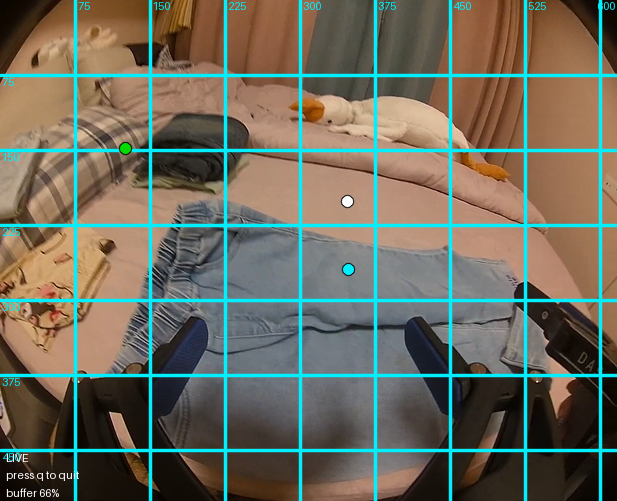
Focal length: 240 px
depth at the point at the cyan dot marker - 327mm.
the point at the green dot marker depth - 432mm.
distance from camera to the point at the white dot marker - 500mm.
